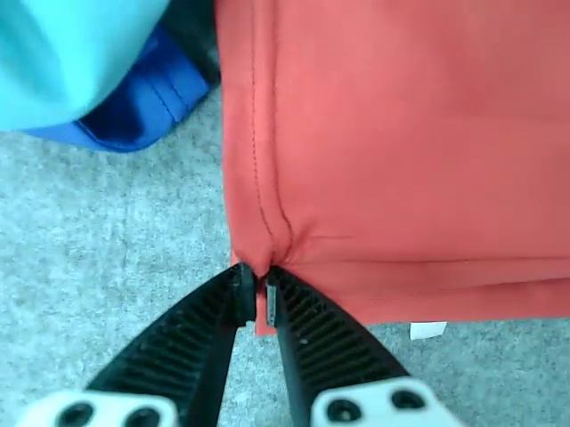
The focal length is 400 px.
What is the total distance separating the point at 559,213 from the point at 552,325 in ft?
0.203

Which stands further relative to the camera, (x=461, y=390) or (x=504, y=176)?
(x=461, y=390)

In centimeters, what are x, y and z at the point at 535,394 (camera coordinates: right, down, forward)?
(12.0, 8.5, 18.5)

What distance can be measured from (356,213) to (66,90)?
0.094 meters

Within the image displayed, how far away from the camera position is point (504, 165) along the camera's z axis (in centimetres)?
13.7

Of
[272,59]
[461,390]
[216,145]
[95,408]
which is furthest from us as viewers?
[461,390]

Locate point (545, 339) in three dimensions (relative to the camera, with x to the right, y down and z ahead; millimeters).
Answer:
(118, 57, 176)

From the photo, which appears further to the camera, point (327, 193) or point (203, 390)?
point (327, 193)

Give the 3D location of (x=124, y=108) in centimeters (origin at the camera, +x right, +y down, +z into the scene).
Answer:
(-5.1, -3.4, 13.8)

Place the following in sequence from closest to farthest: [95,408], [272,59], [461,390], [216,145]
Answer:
[95,408]
[272,59]
[216,145]
[461,390]

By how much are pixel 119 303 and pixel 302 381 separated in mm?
114

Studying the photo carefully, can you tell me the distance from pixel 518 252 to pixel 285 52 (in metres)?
0.109

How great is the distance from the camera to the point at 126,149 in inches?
5.30

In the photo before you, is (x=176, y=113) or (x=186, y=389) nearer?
(x=186, y=389)

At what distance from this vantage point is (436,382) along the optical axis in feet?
0.599

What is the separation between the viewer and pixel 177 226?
16.2 centimetres

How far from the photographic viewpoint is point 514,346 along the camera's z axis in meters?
0.177

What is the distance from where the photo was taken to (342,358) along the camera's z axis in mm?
87

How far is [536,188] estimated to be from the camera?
0.139m

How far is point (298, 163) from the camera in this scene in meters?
0.136

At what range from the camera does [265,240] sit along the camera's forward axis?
5.50 inches

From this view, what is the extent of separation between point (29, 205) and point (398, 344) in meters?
0.163

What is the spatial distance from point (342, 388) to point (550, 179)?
0.361ft
